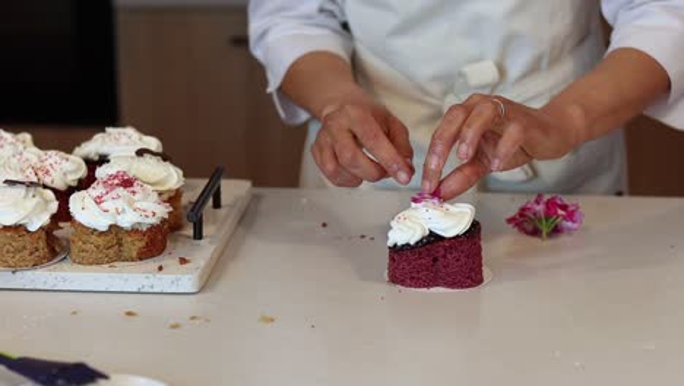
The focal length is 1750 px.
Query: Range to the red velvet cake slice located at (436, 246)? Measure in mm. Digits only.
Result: 1335
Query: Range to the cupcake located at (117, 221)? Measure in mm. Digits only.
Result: 1338
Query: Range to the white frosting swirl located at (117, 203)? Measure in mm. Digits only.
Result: 1335
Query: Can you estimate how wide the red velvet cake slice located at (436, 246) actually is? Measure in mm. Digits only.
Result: 71
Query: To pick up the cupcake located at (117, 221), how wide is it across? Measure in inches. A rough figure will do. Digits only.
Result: 3
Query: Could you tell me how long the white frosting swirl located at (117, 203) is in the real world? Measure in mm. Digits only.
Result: 77
